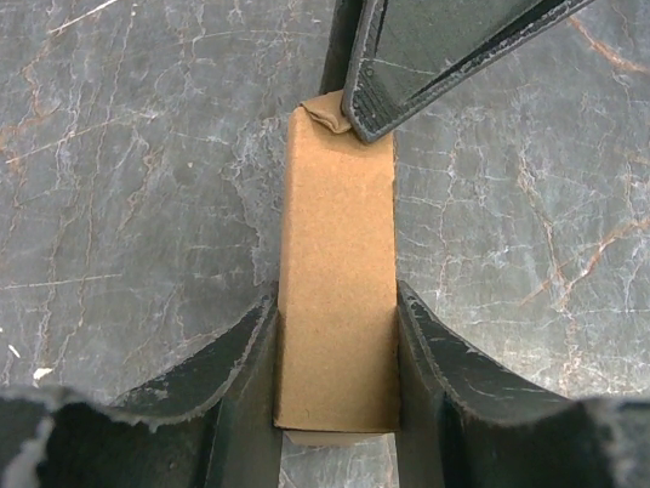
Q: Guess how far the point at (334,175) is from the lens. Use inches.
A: 5.1 inches.
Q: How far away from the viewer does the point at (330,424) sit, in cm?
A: 10.8 centimetres, roughly.
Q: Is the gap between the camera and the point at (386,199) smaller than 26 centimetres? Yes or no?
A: yes
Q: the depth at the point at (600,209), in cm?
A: 27.4 centimetres from the camera.
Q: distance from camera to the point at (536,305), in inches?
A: 10.0 inches from the camera.
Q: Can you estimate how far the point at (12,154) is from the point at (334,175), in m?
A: The distance is about 0.231 metres.
